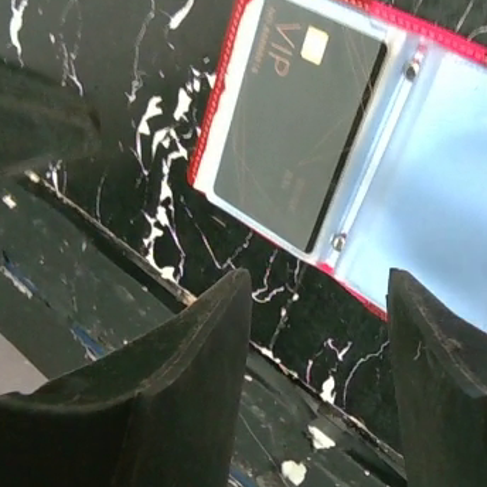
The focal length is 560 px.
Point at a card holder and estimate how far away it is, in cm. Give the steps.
Pixel: (377, 142)
Edges: (348, 289), (461, 39)
Size in pixels = √((461 - 348)² + (289 - 39)²) = 274 px
Real size ≈ 9.9 cm
Distance = focal length · real size / size in pixels = 560 · 9.9 / 274 = 20.2 cm
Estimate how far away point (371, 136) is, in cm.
19.4
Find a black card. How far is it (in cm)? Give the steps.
Pixel: (314, 67)
Edges: (253, 218), (328, 19)
Size in pixels = √((328 - 253)² + (218 - 19)²) = 213 px
Real size ≈ 8.3 cm
Distance = focal length · real size / size in pixels = 560 · 8.3 / 213 = 21.8 cm
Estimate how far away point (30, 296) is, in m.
0.352
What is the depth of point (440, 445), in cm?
8.3
